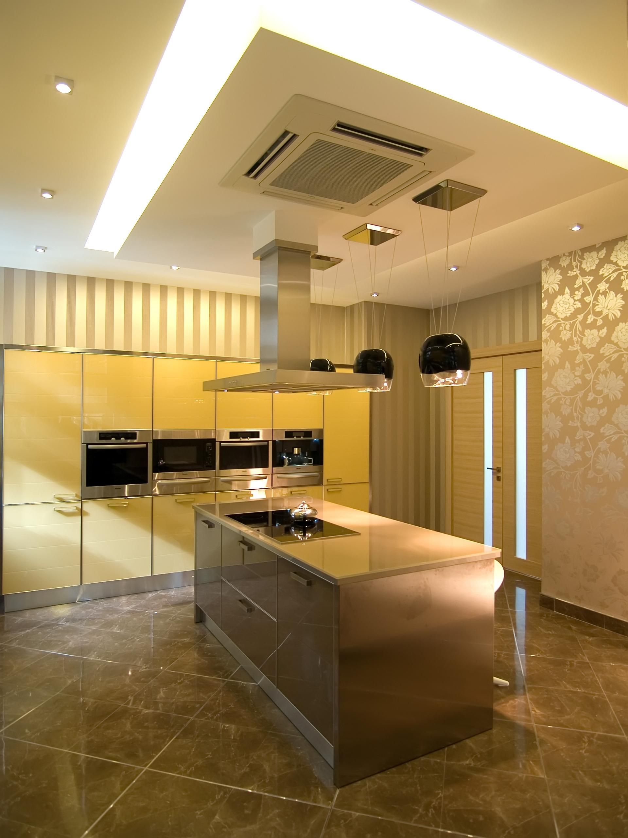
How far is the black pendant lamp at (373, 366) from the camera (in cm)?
306.1
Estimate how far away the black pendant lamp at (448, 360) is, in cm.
261.1
